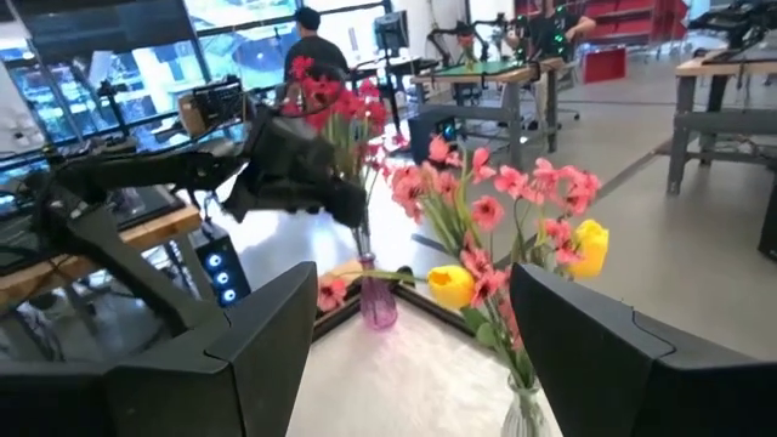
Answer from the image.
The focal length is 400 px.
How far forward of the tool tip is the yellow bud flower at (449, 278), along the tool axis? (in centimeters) ~17.0 centimeters
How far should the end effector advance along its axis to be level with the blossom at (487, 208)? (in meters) ~0.265 meters
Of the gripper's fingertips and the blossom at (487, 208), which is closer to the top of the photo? The blossom at (487, 208)
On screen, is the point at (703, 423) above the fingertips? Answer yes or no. No
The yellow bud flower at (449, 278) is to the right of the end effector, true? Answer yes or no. Yes
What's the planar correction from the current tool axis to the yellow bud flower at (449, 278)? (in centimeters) Right: 3.7 centimeters, then down: 9.5 centimeters
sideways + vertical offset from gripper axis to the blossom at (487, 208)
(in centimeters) Right: 8.6 centimeters, then down: 7.2 centimeters
